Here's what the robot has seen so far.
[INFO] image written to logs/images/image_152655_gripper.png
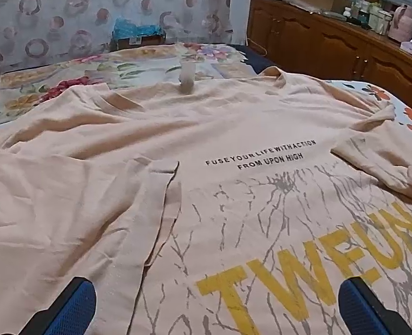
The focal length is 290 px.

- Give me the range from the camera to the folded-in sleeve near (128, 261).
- ~15.2 cm
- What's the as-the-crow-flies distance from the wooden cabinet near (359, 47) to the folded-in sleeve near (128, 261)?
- ~155.5 cm
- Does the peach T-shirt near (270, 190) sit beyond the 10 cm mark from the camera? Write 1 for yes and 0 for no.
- 1
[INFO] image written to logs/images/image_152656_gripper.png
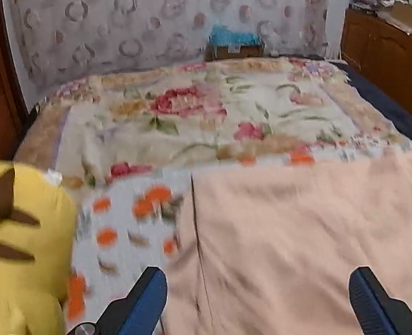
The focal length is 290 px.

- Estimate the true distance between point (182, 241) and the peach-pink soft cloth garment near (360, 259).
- ~14.9 cm
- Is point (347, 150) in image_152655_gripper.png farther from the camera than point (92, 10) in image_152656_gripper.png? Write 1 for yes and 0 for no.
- 0
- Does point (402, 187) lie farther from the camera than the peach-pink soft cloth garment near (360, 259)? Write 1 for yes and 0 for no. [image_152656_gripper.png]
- 1
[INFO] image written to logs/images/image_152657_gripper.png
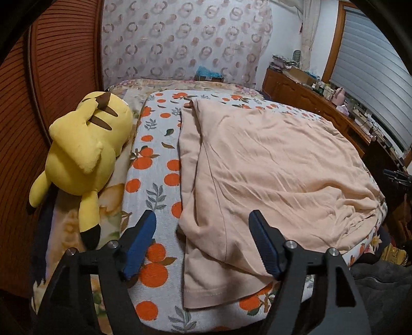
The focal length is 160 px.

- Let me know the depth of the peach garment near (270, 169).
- ~22.0 cm
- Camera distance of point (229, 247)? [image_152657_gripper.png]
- ~13.0 cm
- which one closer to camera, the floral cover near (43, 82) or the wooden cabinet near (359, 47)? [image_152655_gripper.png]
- the floral cover
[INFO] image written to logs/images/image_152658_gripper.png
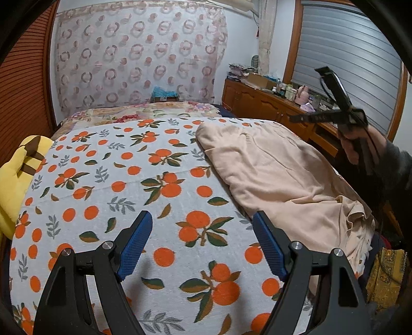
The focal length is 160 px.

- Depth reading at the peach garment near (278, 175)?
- ~24.9 cm
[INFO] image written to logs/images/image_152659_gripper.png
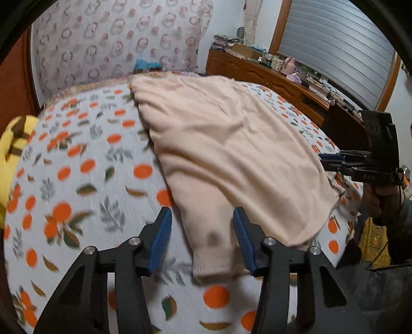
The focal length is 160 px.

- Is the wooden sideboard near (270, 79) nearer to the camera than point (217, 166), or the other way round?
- point (217, 166)
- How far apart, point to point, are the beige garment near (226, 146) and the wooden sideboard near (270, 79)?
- ~149.9 cm
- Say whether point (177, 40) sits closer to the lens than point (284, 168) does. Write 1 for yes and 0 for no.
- 0
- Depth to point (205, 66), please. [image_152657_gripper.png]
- ~173.6 cm
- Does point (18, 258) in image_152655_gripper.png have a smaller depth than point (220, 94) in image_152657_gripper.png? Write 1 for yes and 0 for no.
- 1
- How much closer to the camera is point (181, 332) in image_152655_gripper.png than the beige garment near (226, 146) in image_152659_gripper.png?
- 4.4 cm
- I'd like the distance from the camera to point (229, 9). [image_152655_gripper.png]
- ~194.6 cm
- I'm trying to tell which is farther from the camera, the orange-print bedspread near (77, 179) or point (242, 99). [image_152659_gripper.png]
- point (242, 99)
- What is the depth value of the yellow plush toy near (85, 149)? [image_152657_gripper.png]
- ~29.9 cm
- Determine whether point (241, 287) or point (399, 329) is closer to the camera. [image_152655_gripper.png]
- point (399, 329)
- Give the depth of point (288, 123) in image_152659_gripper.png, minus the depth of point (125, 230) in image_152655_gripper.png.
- 6.1 cm
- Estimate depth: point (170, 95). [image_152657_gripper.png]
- ~35.3 cm
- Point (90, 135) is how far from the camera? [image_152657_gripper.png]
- ~32.9 cm
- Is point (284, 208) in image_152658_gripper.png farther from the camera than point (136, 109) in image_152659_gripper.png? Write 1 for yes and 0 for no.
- 0
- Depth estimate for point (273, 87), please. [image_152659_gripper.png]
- ~123.0 cm
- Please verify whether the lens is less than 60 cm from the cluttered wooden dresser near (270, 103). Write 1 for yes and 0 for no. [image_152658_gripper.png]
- 0
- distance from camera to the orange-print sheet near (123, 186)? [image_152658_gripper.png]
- ~19.2 cm
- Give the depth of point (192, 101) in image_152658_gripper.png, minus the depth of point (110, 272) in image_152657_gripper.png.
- 198.3 cm
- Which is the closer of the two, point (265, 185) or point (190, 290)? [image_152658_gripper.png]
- point (190, 290)
